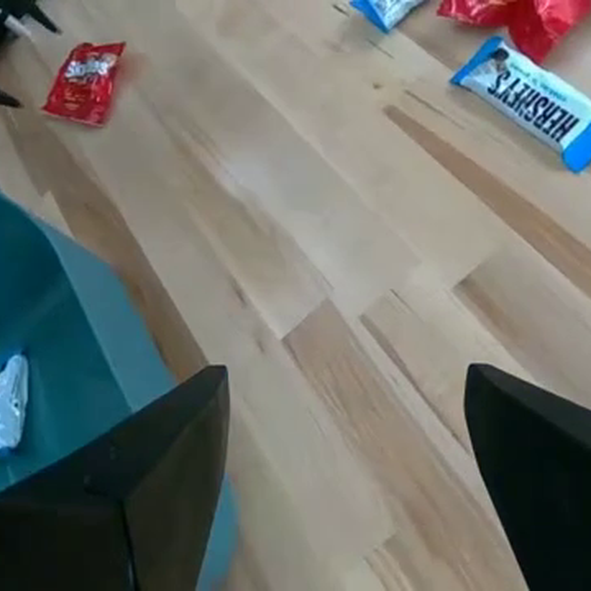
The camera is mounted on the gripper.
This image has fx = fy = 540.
(1) My fingers vs the red candy packet at (81,97): how far apart, left to right (inches)?
Solution: 7.9 inches to the left
(2) The red candy packet at (81,97): does the gripper go up or down in its camera picture to point straight at it?
Solution: up
(3) Tell me whether the jaws would still fall short of the red candy packet at (81,97) once pushed 6 inches along their axis.
Solution: yes
